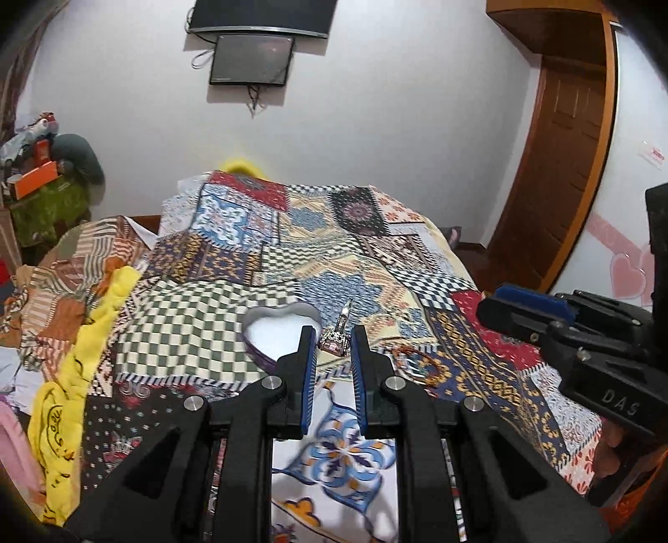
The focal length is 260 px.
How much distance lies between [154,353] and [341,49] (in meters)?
1.52

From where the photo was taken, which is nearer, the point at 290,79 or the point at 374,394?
the point at 374,394

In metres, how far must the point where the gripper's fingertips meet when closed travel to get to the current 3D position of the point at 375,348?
0.17

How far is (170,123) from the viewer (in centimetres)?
100.3

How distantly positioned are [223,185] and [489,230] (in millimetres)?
2227

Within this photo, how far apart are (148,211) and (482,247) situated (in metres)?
2.66

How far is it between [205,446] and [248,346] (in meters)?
0.23

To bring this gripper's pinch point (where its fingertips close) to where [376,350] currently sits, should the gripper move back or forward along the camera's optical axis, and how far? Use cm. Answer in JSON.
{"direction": "forward", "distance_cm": 15.0}

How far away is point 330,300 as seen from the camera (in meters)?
0.38

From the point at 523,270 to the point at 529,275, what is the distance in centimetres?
7.0

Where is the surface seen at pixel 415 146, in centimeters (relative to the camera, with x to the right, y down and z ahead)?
(51.8, -79.2, 146.5)

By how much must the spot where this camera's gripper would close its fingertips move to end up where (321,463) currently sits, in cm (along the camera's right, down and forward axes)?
(-1.1, 12.7, 3.8)

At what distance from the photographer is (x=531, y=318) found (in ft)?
0.33

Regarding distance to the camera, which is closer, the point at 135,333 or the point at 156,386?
the point at 156,386

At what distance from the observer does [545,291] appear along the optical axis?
3.195 ft

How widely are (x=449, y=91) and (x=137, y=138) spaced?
6.303ft

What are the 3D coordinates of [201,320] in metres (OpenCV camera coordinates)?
(-0.178, 0.068, 0.305)

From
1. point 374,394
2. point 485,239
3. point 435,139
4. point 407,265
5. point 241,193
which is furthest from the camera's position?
point 485,239

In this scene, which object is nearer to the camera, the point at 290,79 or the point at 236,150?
the point at 290,79

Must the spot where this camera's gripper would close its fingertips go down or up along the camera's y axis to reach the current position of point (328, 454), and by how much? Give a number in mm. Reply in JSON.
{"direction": "down", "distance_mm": 122}

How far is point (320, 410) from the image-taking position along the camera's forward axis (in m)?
0.23

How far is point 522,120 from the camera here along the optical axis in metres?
1.46

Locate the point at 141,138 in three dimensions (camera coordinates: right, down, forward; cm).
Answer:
(-107.2, -72.6, 97.7)

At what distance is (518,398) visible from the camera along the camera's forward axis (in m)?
0.21

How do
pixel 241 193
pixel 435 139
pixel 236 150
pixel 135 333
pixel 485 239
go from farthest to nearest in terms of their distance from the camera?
1. pixel 485 239
2. pixel 435 139
3. pixel 236 150
4. pixel 241 193
5. pixel 135 333

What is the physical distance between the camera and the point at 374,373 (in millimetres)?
85

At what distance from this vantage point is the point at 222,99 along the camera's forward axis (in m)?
1.03
